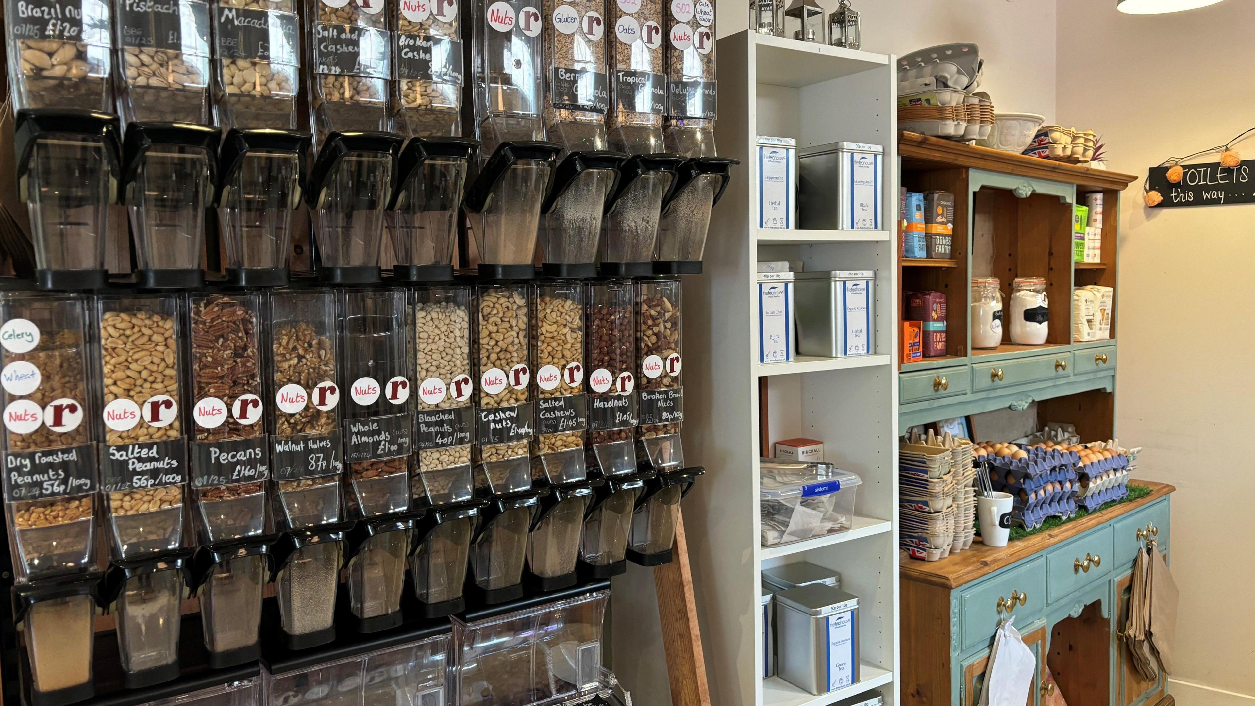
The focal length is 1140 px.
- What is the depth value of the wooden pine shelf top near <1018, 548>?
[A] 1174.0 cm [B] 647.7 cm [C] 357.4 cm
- [C] 357.4 cm
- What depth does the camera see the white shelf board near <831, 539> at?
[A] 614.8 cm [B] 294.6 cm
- [B] 294.6 cm
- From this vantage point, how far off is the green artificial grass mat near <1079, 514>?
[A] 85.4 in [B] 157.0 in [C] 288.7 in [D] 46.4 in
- [B] 157.0 in
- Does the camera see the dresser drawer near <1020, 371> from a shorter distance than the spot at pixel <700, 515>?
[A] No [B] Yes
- [A] No
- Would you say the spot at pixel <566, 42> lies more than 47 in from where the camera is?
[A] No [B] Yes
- [B] Yes
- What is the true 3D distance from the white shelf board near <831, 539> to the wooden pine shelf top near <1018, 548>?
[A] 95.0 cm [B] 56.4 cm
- [A] 95.0 cm
